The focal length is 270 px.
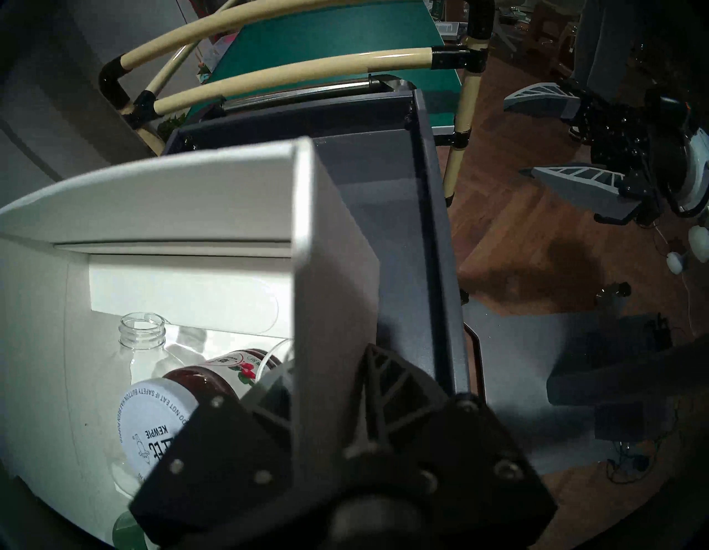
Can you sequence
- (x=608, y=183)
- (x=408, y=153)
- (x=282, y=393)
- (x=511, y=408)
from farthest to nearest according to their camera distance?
(x=511, y=408), (x=408, y=153), (x=608, y=183), (x=282, y=393)

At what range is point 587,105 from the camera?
19.7cm

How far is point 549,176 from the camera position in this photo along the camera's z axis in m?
0.166

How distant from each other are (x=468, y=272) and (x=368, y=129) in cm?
90.6

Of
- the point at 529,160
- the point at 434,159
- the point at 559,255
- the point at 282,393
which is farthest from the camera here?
the point at 529,160

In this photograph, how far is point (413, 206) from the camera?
0.300 m

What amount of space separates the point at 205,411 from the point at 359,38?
86.2 centimetres

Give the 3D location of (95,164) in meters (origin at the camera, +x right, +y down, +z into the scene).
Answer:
(-1.570, -0.671, 1.340)

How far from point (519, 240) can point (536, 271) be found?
0.519 feet

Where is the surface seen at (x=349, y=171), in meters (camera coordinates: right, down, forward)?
(-0.002, -0.131, 0.340)

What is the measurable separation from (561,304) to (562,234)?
346 mm

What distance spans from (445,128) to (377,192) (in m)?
0.218

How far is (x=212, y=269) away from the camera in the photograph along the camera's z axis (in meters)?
0.193

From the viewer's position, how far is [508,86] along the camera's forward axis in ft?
5.207

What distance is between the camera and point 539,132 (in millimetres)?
1395

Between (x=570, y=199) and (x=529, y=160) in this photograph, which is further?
(x=529, y=160)

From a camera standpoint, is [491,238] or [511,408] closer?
[511,408]

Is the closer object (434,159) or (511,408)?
(434,159)

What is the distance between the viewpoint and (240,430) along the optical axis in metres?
0.066

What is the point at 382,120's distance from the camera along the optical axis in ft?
1.133

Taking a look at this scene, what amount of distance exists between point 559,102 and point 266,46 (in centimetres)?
83.5

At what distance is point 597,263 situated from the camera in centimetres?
104.7

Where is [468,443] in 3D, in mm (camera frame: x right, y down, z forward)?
(29, 42, 62)
